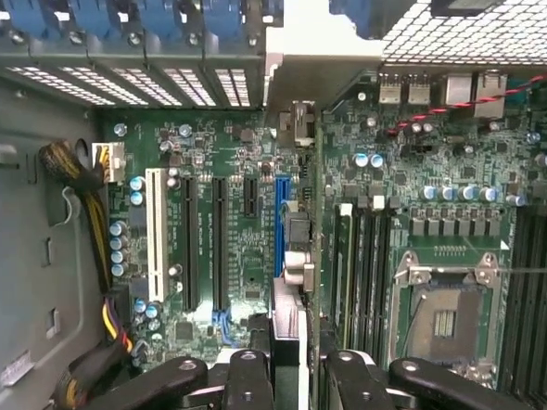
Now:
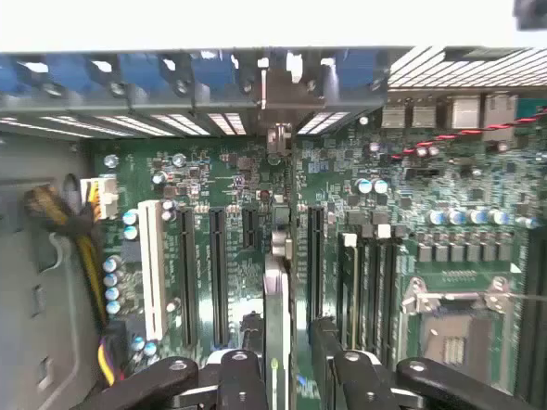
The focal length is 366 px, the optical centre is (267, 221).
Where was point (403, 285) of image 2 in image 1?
[396, 258]
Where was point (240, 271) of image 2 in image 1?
[240, 239]
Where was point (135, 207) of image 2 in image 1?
[142, 174]
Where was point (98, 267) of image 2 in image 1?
[105, 230]
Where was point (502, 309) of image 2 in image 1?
[491, 284]
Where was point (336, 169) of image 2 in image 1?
[334, 143]
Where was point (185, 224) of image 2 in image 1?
[189, 190]
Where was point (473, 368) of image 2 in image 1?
[461, 341]
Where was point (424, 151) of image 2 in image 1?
[418, 127]
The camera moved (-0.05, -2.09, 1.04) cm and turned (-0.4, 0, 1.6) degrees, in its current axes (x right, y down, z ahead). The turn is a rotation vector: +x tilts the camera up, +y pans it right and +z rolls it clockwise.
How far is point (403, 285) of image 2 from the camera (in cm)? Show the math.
Same point in image 1: (396, 258)
Lens distortion: small
Without the rotation = (396, 258) rotated by (0.4, 0, -1.6) degrees = (397, 252)
Parallax in y = 252 - 285 = -33 px
Pixels from centre = 252 - 221 = 31 px
Depth = (focal length * move down - pixels from centre * move ahead) / parallax = (366 * (-2.09) - 31 * 1.04) / (-33) = (-764.94 - 32.24) / (-33) = -797.18 / (-33) = 24.2 cm
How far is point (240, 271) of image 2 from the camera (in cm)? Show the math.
Same point in image 1: (240, 239)
Lens distortion: small
Without the rotation = (240, 239) rotated by (0.4, 0, -1.6) degrees = (240, 237)
Parallax in y = 237 - 271 = -34 px
Pixels from centre = 237 - 221 = 16 px
Depth = (focal length * move down - pixels from centre * move ahead) / parallax = (366 * (-2.09) - 16 * 1.04) / (-34) = (-764.94 - 16.64) / (-34) = -781.58 / (-34) = 23.0 cm
